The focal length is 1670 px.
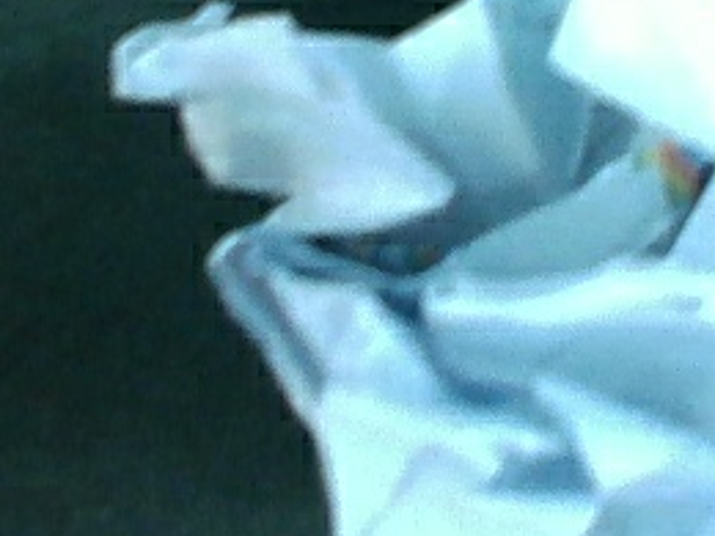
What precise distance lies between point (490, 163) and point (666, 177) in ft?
0.04

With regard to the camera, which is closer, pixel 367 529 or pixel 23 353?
pixel 367 529

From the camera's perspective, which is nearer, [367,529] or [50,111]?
[367,529]

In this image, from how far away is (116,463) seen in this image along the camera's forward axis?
158 mm

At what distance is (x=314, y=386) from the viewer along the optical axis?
11.4 cm

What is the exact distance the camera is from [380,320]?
105 mm

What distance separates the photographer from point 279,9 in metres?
0.15

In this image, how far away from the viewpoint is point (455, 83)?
0.12 m

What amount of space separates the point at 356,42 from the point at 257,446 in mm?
54

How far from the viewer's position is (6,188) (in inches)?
6.16

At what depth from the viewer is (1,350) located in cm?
15.7

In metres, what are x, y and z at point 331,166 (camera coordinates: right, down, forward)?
(-0.002, -0.007, 0.121)

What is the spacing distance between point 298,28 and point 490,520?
0.07 m

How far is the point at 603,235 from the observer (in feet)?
0.38

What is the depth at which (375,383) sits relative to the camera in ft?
0.34

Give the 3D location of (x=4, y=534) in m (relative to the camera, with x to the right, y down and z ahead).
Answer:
(-0.033, 0.025, 0.158)

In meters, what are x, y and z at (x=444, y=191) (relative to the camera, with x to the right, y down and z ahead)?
(0.006, -0.005, 0.118)

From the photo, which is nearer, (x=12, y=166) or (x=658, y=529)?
(x=658, y=529)

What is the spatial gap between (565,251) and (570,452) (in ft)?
0.05
